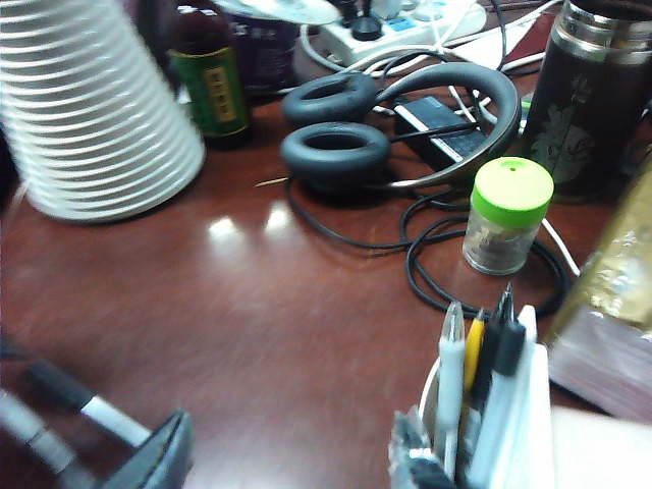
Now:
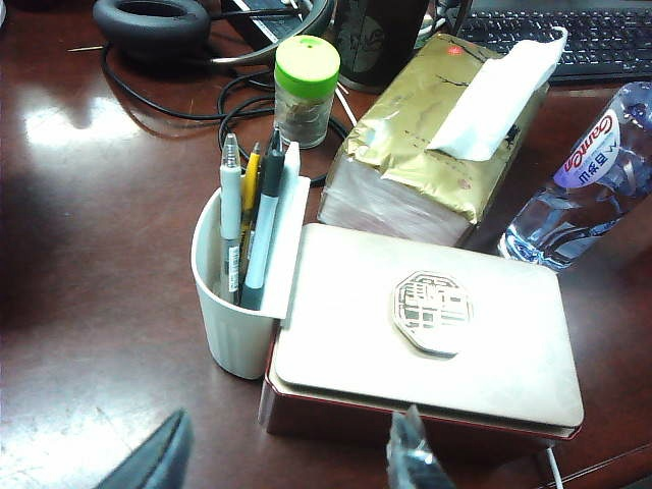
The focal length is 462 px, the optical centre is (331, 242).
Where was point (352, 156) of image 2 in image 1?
[600, 309]
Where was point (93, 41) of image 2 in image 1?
[277, 173]
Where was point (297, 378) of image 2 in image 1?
out of view
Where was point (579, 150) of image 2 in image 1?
out of view
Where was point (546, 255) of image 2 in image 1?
out of view
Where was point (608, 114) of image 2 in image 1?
out of view
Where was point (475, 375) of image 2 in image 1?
out of view
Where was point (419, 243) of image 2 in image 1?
out of view
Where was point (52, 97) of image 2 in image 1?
[243, 233]
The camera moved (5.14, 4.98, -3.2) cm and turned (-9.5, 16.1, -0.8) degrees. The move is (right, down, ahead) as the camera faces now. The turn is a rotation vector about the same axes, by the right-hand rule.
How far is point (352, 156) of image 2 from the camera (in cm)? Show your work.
Same point in image 1: (600, 309)
Lens distortion: small
Without the rotation = (600, 309) rotated by (9.5, -16.1, 0.8) degrees = (445, 231)
Parallax in x = 445 - 352 = 93 px
Pixels from centre = 445 - 331 = 114 px
Depth = (focal length · move right - pixels from centre · move ahead) / parallax = (462 · 5.14 - 114 · (-3.2)) / 93 = (2374.68 - (-364.8)) / 93 = 2739.48 / 93 = 29.5 cm
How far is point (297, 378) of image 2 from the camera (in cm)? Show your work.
Same point in image 1: out of view, so can't triangulate
Depth ≈ 21.3 cm
